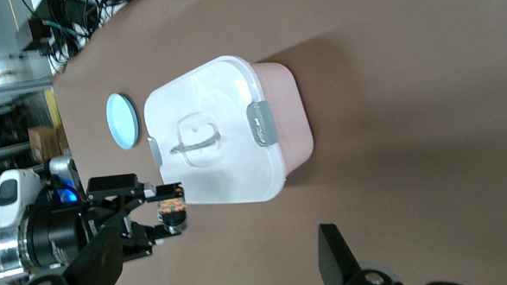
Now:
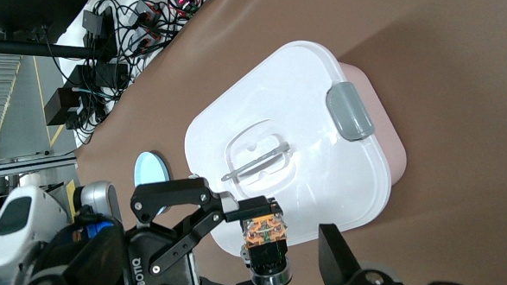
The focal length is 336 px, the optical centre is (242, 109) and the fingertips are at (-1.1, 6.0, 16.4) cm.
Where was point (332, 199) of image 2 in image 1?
[245, 180]
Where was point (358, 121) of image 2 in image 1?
[267, 133]
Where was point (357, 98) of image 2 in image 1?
[268, 114]
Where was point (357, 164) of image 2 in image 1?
[263, 162]
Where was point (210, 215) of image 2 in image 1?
[136, 199]
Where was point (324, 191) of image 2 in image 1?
[241, 173]
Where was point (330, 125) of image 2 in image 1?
[248, 130]
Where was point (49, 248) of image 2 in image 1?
[35, 209]
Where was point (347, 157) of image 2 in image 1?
[257, 156]
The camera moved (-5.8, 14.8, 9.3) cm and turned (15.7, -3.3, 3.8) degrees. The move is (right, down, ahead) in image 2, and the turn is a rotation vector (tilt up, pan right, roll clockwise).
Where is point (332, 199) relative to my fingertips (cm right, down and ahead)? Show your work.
Same point in image 1: (245, 180)
Lens distortion: small
Without the rotation = (245, 180) rotated by (-15.7, 3.3, -3.8) degrees = (274, 284)
Disparity in y = 284 - 199 = 85 px
Pixels from centre = 284 - 109 = 175 px
Depth = (focal length * move down - pixels from centre * move ahead) / disparity = (336 * 14.8 - 175 * 9.3) / 85 = (4972.8 - 1627.5) / 85 = 3345.3 / 85 = 39.4 cm
Right of the camera = (x - centre x) * depth / focal length = (332 - 242) * 39.4 / 336 = 10.6 cm
Down from the camera = (y - centre y) * depth / focal length = (199 - 109) * 39.4 / 336 = 10.6 cm
From the fingertips = (right, down, depth) - fingertips = (10.6, 10.6, 39.4) - (-1.1, 6.0, 16.4) = (11.7, 4.6, 23.0) cm
Between the fingers? no
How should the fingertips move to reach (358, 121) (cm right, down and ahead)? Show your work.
Same point in image 1: (267, 133)
Lens distortion: small
Without the rotation = (267, 133) rotated by (-15.7, 3.3, -3.8) degrees = (294, 228)
Disparity in y = 228 - 121 = 107 px
Pixels from centre = 228 - 109 = 119 px
Depth = (focal length * move down - pixels from centre * move ahead) / disparity = (336 * 14.8 - 119 * 9.3) / 107 = (4972.8 - 1106.7) / 107 = 3866.1 / 107 = 36.1 cm
Right of the camera = (x - centre x) * depth / focal length = (358 - 242) * 36.1 / 336 = 12.5 cm
Down from the camera = (y - centre y) * depth / focal length = (121 - 109) * 36.1 / 336 = 1.3 cm
From the fingertips = (right, down, depth) - fingertips = (12.5, 1.3, 36.1) - (-1.1, 6.0, 16.4) = (13.6, -4.7, 19.7) cm
Between the fingers? no
